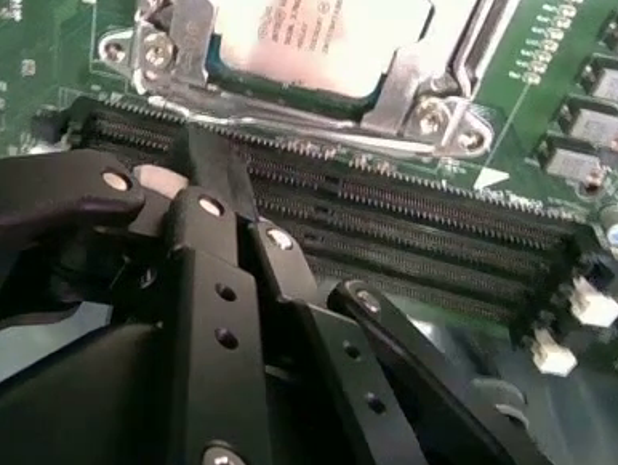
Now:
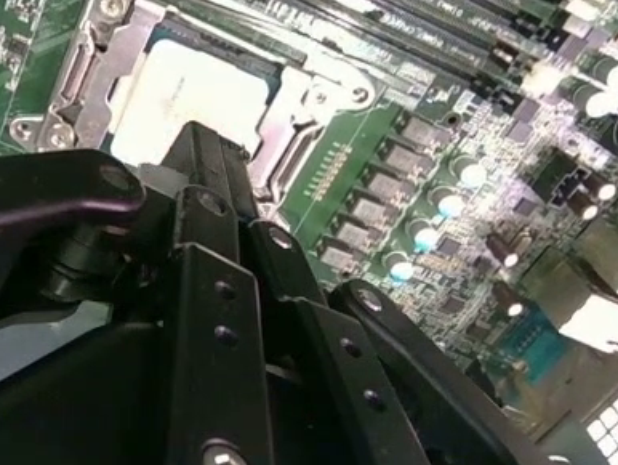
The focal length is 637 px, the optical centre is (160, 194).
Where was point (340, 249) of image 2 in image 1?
[577, 151]
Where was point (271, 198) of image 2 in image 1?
[458, 89]
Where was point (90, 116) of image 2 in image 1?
[186, 16]
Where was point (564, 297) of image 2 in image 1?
out of view
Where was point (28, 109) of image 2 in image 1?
[115, 23]
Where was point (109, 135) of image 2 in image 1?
[215, 37]
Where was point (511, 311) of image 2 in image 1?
out of view
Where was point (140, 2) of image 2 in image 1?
out of view
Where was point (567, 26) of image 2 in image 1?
out of view
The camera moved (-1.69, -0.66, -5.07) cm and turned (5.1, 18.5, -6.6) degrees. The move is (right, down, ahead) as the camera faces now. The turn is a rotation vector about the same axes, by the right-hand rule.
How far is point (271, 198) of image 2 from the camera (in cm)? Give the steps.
In image 1: (458, 89)
Lens distortion: small
With the camera's turn undone = (458, 89) rotated by (-5.1, -18.5, 6.6) degrees = (238, 174)
Disparity in x = 238 − 271 = -33 px
Pixels from centre = 238 − 160 = 78 px
Depth = (focal length × move right − pixels from centre × move ahead) / disparity = (637 × (-1.69) − 78 × (-5.07)) / (-33) = (-1076.53 − (-395.46)) / (-33) = -681.07 / (-33) = 20.6 cm
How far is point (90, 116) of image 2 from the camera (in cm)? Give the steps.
In image 1: (186, 16)
Lens distortion: small
With the camera's turn undone = (186, 16) rotated by (-5.1, -18.5, 6.6) degrees = (-5, 63)
Disparity in x = -5 − 90 = -95 px
Pixels from centre = -5 − 160 = -165 px
Depth = (focal length × move right − pixels from centre × move ahead) / disparity = (637 × (-1.69) − (-165) × (-5.07)) / (-95) = (-1076.53 − 836.55) / (-95) = -1913.08 / (-95) = 20.1 cm
